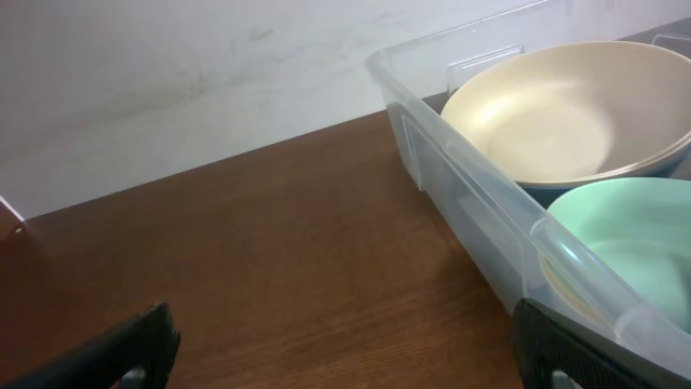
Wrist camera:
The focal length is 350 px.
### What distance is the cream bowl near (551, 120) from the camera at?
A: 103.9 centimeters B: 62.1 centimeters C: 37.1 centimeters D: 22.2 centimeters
C

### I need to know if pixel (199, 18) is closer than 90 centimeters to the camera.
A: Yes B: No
A

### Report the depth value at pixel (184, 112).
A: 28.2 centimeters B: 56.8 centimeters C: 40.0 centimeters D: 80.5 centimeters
B

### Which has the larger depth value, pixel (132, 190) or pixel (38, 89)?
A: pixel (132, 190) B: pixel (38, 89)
A

